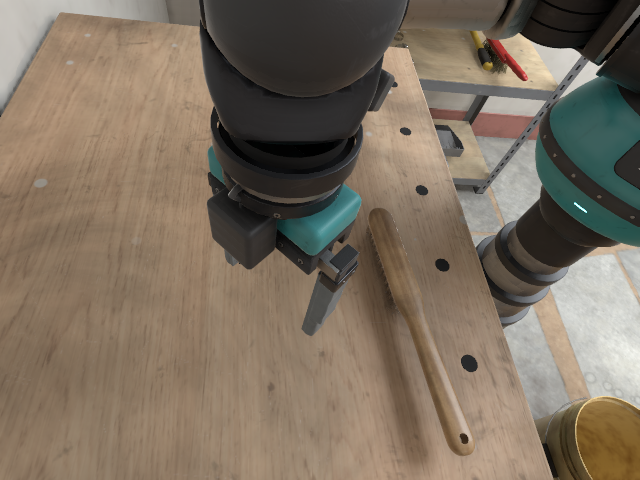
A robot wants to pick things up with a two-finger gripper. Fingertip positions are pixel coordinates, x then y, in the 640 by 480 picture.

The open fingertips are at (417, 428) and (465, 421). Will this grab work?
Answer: No

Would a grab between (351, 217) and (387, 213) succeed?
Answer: No

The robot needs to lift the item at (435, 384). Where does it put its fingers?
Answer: [[376, 322], [432, 317]]

